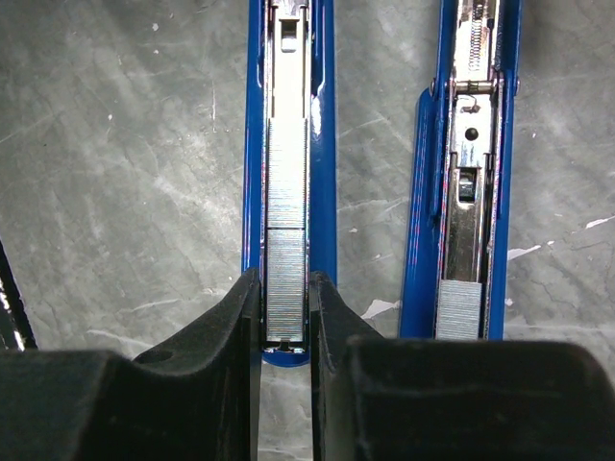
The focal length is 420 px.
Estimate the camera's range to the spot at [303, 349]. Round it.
Depth: 5 inches.
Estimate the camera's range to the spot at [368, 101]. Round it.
Depth: 6 inches.
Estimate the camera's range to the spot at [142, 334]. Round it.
Depth: 7 inches.
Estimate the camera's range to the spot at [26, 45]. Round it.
Depth: 8 inches.
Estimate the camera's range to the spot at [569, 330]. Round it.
Depth: 6 inches.
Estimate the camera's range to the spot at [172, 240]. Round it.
Depth: 7 inches.
